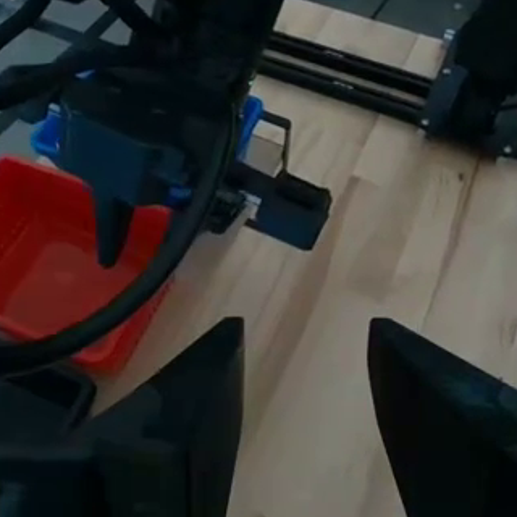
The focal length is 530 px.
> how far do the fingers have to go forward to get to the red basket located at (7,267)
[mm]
271 mm.
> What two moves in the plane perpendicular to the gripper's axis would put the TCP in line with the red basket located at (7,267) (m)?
0.208 m to the left, then 0.088 m down.
